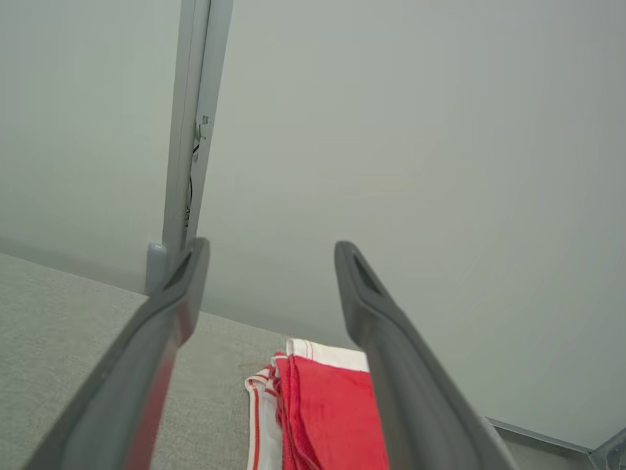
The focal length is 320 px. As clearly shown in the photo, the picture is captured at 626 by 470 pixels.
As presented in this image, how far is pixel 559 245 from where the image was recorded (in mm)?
585

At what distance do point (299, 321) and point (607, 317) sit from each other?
58.3 centimetres

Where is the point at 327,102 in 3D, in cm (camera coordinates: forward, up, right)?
(46.1, 19.2, 1.9)

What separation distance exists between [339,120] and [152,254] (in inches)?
16.51

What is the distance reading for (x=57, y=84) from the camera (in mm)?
434

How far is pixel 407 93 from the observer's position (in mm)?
458

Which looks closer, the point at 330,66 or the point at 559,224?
the point at 330,66

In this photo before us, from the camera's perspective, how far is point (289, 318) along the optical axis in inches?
26.57

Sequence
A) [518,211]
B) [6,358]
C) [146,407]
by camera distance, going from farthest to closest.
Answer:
[518,211]
[6,358]
[146,407]

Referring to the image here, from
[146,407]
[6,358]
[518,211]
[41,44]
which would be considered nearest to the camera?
[146,407]

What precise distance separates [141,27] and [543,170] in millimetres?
624

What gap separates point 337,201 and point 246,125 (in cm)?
19.0

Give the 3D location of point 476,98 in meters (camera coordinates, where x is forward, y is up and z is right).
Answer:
(0.464, 0.190, 0.225)

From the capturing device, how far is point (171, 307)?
7.6 cm

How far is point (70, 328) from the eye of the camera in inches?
10.23

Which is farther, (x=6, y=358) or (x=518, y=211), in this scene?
(x=518, y=211)

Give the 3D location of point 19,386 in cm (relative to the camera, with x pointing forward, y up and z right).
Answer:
(20.3, -11.1, -21.2)

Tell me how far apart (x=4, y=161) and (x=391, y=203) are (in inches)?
26.75

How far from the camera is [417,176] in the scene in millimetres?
521

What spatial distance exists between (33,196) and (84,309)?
0.41 m

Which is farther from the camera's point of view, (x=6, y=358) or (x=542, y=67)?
(x=542, y=67)

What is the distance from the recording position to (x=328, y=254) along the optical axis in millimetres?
593

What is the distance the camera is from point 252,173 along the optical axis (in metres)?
0.52
